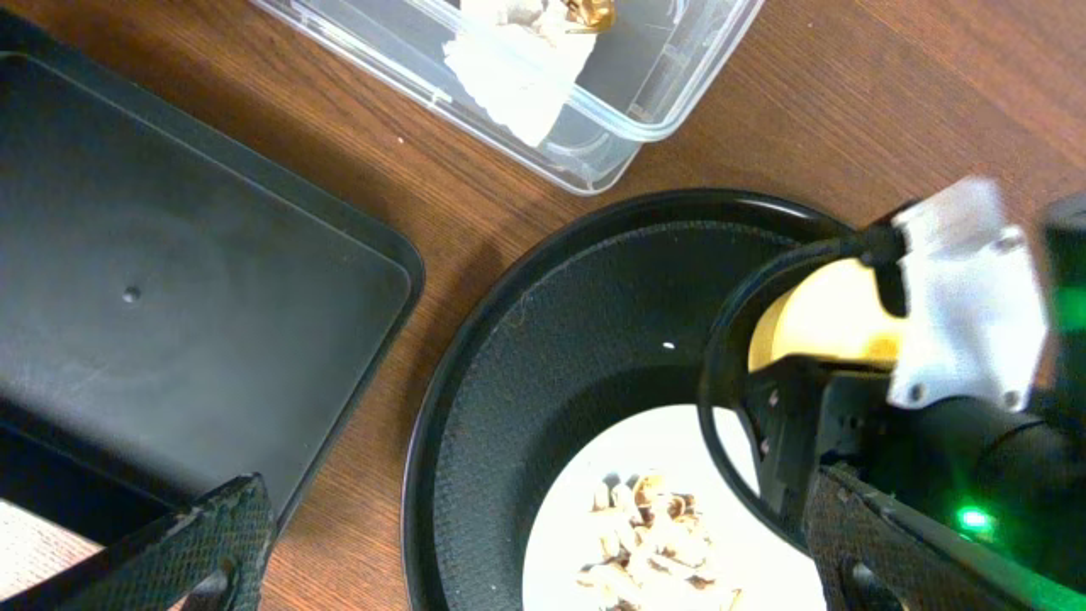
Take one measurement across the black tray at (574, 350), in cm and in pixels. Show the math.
True span ≈ 27.7 cm
Edge pixels: (405, 565), (724, 191)
Span in the image = √((724 − 405)² + (565 − 191)²) = 492 px
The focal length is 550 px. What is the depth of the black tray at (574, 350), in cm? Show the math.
Distance from the camera = focal length × true span ÷ span in the image = 550 × 27.7 ÷ 492 = 31.0 cm
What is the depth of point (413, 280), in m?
0.308
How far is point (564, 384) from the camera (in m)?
0.319
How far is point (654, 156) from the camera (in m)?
0.345
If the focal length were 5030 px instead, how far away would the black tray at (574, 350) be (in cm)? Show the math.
Distance from the camera = focal length × true span ÷ span in the image = 5030 × 27.7 ÷ 492 = 283.2 cm
